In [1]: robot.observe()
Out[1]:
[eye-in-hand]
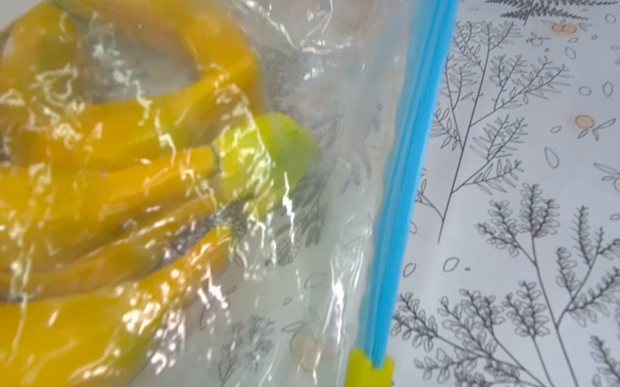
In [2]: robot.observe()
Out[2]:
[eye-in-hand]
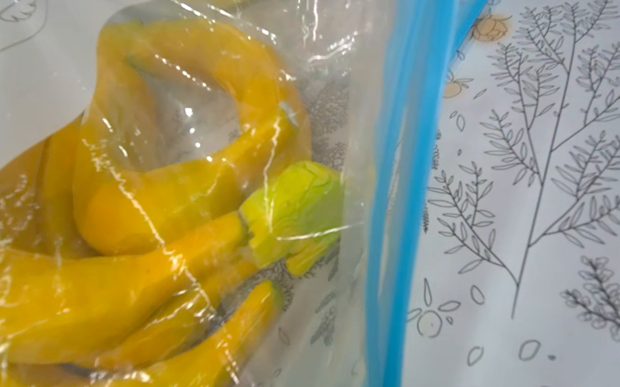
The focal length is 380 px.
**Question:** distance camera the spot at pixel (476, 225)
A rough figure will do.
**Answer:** 132 millimeters.

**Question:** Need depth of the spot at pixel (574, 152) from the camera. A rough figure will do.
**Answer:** 133 millimeters.

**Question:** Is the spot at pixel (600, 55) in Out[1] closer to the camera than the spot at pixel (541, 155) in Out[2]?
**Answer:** No.

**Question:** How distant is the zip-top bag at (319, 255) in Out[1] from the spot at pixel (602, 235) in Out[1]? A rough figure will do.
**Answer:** 104 millimeters.

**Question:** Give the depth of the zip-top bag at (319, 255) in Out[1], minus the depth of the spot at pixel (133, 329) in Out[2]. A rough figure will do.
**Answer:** 26 millimeters.

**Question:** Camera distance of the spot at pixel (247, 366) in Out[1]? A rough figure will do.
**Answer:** 124 millimeters.

